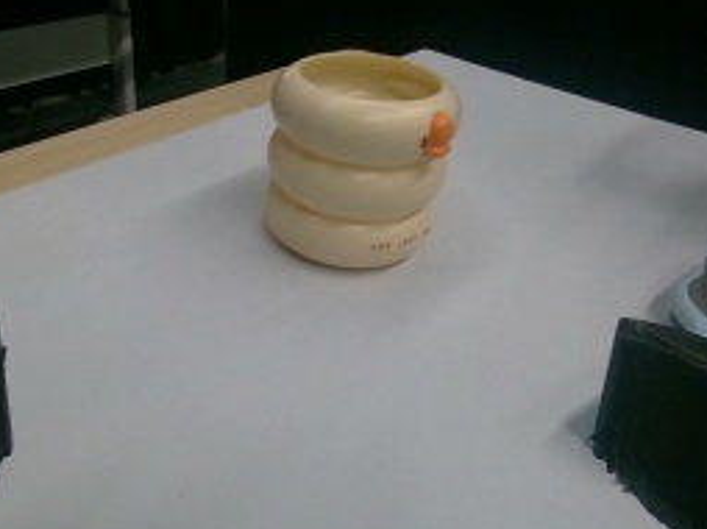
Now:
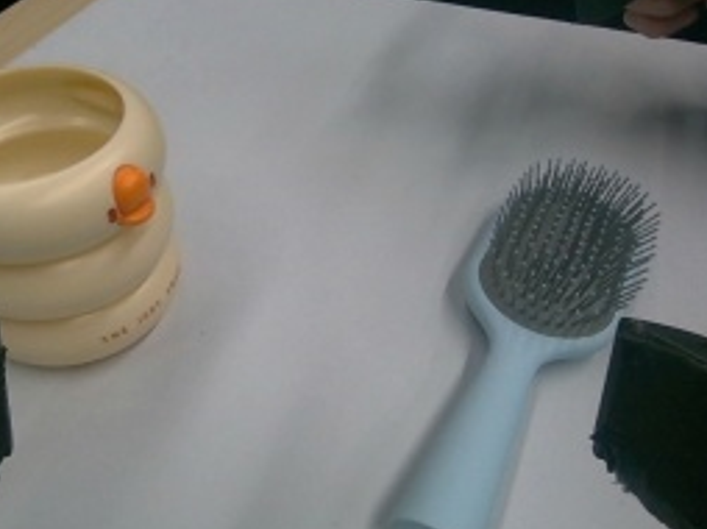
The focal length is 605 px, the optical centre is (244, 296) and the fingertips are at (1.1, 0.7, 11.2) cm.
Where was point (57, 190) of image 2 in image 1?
[388, 114]
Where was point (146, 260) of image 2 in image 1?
[424, 195]
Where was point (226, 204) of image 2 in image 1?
[465, 210]
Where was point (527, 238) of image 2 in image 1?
out of view
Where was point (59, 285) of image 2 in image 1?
[358, 190]
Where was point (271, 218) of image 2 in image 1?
[501, 226]
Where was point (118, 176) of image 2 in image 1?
[435, 117]
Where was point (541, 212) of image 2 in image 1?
out of view
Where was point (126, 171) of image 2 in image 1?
[441, 116]
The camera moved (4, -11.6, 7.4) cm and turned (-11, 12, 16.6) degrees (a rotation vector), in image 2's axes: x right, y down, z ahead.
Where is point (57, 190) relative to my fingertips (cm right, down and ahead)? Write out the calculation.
Match in image 1: (388, 114)
Lens distortion: small
With the camera's turn undone = (388, 114) rotated by (11, -12, -16.6) degrees = (188, -34)
Shift in y = -34 - 190 = -224 px
Pixels from centre = -34 - 296 = -330 px
Depth = (focal length × move down - pixels from centre × move ahead) / shift = (605 × (-11.6) - (-330) × 7.4) / (-224) = (-7018 - (-2442)) / (-224) = -4576 / (-224) = 20.4 cm
Right of the camera = (x - centre x) × depth / focal length = (57 - 244) × 20.4 / 605 = -6.3 cm
Down from the camera = (y - centre y) × depth / focal length = (190 - 296) × 20.4 / 605 = -3.6 cm
Offset = (right, down, depth) - fingertips = (-6.3, -3.6, 20.4) - (1.1, 0.7, 11.2) = (-7.4, -4.3, 9.2) cm
Between the fingers? no
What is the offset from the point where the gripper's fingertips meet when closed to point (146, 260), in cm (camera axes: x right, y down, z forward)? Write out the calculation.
Match in image 1: (424, 195)
Lens distortion: small
With the camera's turn undone = (424, 195) rotated by (11, -12, -16.6) degrees = (246, 46)
Shift in y = 46 - 260 = -214 px
Pixels from centre = 46 - 296 = -250 px
Depth = (focal length × move down - pixels from centre × move ahead) / shift = (605 × (-11.6) - (-250) × 7.4) / (-214) = (-7018 - (-1850)) / (-214) = -5168 / (-214) = 24.1 cm
Right of the camera = (x - centre x) × depth / focal length = (146 - 244) × 24.1 / 605 = -3.9 cm
Down from the camera = (y - centre y) × depth / focal length = (260 - 296) × 24.1 / 605 = -1.4 cm
Offset = (right, down, depth) - fingertips = (-3.9, -1.4, 24.1) - (1.1, 0.7, 11.2) = (-5.0, -2.1, 12.9) cm
Between the fingers? no
